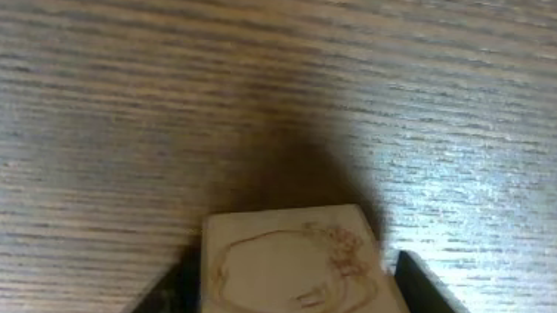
Which of these is closer to the viewer: the point at (185, 241) or the point at (139, 33)?
The point at (139, 33).
How far is the point at (268, 18) from me, looking through this camera?
Approximately 7 centimeters.
What's the z-distance of the green-edged cube at (300, 285) from the camera?
Approximately 8 centimeters.
Check whether the distance from the camera to the point at (331, 301) is below 13 centimeters. Yes or no?
Yes.
What's the as-the-crow-flies distance from the green-edged cube at (300, 285) to the point at (294, 61)?
Approximately 4 centimeters.
